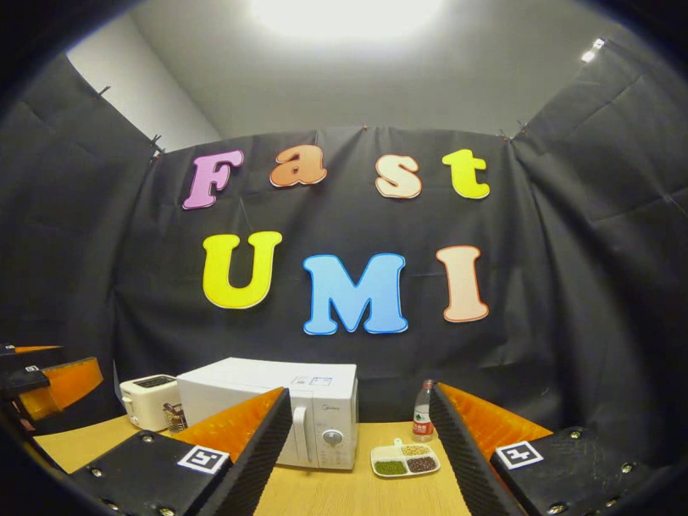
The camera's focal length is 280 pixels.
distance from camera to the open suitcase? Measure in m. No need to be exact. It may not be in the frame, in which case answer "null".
null
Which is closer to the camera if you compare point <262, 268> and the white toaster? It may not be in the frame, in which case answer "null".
That would be the white toaster.
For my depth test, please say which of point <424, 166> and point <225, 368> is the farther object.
The farther one is point <424, 166>.
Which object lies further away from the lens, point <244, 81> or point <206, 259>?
point <244, 81>
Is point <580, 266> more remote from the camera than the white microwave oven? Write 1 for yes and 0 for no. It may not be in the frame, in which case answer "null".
1
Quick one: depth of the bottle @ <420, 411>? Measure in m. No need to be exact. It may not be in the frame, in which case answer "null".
I'd say 0.58 metres.
